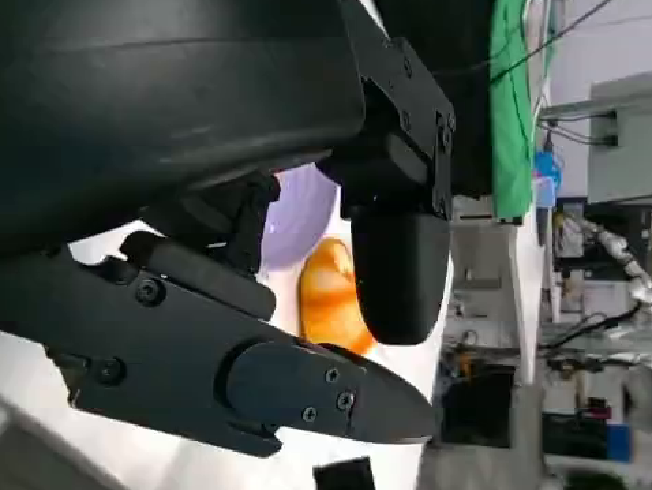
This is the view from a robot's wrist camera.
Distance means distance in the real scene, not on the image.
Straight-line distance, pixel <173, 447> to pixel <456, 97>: 0.77 metres.
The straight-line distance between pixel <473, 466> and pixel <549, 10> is 2.51 metres.
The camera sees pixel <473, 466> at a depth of 2.95 metres.
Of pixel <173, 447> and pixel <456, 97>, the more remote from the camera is pixel <456, 97>.
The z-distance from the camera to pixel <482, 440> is 2.36 metres.
